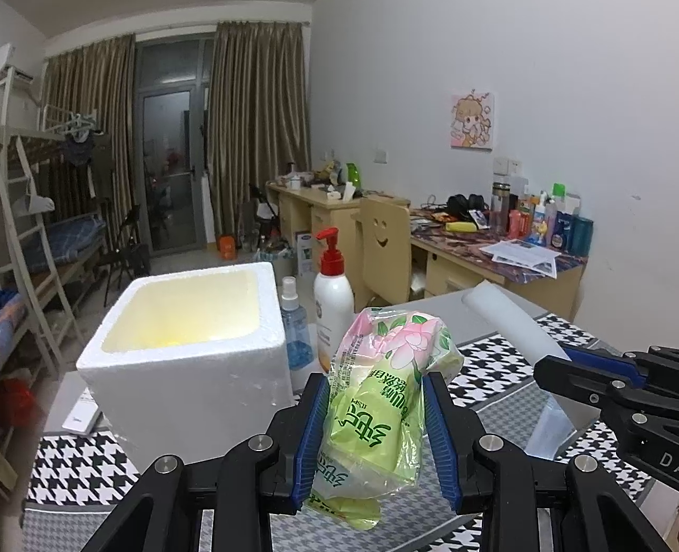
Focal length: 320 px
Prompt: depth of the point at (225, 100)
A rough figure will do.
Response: approximately 3102 mm

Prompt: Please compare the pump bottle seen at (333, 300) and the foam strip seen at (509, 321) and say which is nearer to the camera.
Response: the foam strip

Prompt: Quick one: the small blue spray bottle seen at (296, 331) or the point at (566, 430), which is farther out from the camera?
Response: the small blue spray bottle seen at (296, 331)

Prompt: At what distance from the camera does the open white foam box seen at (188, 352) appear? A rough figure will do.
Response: approximately 200 mm

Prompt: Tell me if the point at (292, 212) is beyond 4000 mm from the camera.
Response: no

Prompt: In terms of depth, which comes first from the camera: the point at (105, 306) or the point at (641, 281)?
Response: the point at (641, 281)

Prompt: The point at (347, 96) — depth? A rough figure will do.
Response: approximately 2615 mm

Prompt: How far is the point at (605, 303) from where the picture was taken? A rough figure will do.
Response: approximately 932 mm

